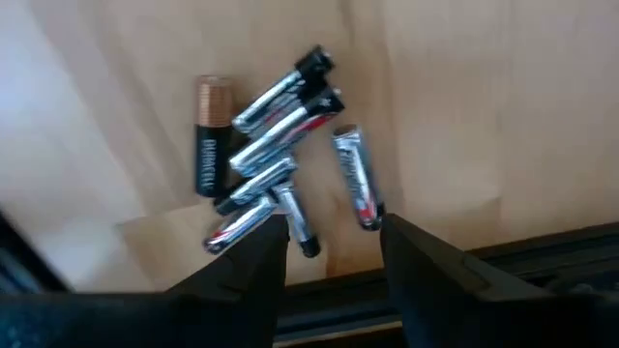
Reaching the batteries near x=280, y=110 means the fingers travel 2.1 cm to the left, 3.6 cm up and 2.3 cm forward.
